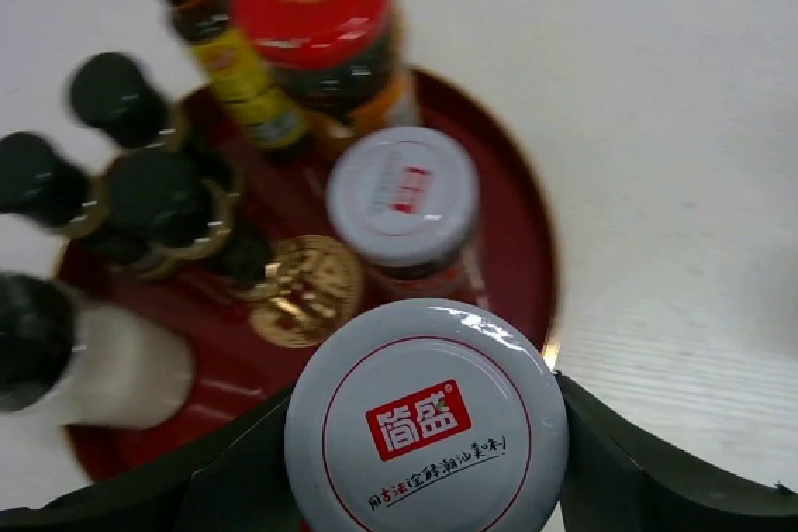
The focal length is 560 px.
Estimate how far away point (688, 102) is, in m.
0.33
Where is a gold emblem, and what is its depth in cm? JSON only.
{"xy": [308, 297], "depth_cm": 32.7}
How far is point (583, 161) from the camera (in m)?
0.33
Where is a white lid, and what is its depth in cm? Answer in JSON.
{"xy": [427, 438], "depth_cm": 11.5}
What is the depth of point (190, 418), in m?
0.32
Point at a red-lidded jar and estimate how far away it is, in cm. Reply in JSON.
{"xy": [327, 33], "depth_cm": 20.8}
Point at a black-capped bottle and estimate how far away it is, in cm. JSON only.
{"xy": [42, 189], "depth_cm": 25.0}
